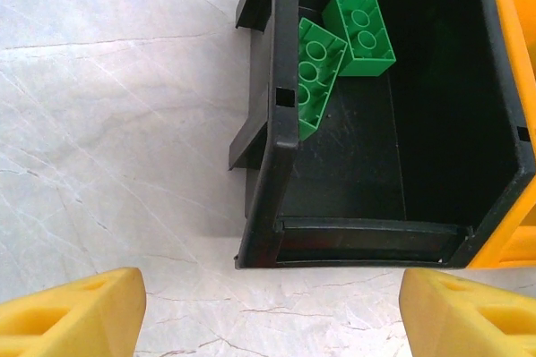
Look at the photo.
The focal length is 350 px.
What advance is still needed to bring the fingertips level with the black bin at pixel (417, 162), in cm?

The approach depth from the fingertips to the black bin is about 11.7 cm.

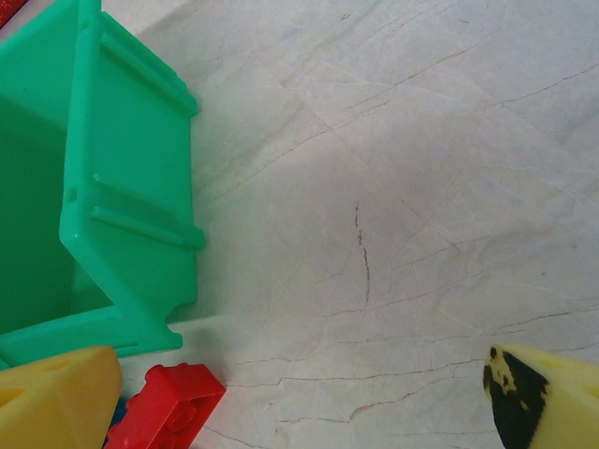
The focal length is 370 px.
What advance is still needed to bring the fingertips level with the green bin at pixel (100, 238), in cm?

The approach depth from the fingertips to the green bin is about 5.3 cm.

